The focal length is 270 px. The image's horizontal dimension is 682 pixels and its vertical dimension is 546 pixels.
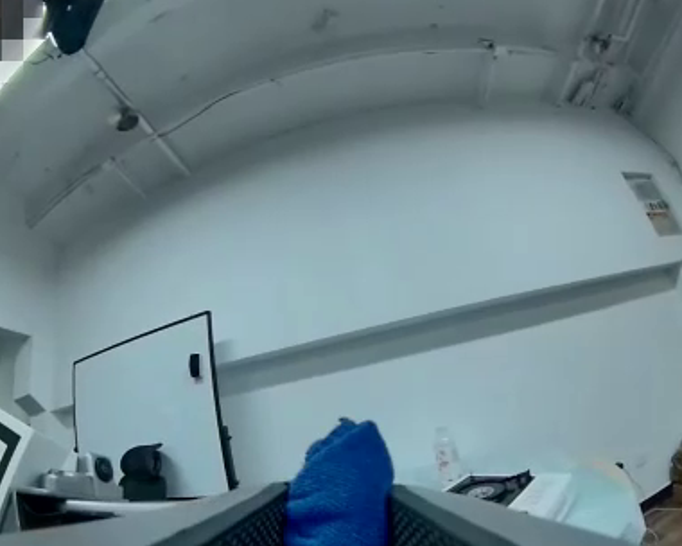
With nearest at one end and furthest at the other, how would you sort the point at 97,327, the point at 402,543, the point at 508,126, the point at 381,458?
1. the point at 402,543
2. the point at 381,458
3. the point at 97,327
4. the point at 508,126

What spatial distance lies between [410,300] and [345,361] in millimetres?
456

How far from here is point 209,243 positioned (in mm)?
1659

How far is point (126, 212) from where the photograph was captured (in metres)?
2.021

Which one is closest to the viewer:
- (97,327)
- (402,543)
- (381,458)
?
(402,543)

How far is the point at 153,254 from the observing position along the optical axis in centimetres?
172.8

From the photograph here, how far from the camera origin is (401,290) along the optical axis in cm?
132.0

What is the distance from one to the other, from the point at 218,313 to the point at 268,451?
80.7cm

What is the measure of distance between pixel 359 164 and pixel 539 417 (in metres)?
1.784

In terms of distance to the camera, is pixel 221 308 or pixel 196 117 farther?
pixel 196 117

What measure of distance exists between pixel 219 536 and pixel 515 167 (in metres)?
2.080

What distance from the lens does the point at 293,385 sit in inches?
52.32

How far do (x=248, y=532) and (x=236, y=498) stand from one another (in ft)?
0.053

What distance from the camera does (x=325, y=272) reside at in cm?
142.6

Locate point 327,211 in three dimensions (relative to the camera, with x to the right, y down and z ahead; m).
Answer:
(-0.077, -0.361, 1.612)

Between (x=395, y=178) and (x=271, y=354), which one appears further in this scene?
(x=395, y=178)

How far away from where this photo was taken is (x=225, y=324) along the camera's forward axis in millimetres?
1383

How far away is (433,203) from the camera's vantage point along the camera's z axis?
60.43 inches

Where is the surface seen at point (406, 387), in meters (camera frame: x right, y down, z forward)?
(0.333, 0.557, 1.243)

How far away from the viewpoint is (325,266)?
1441mm

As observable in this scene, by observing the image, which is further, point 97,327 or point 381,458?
point 97,327

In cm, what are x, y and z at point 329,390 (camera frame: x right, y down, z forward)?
(-6.1, 59.6, 129.1)

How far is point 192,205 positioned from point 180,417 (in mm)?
1445
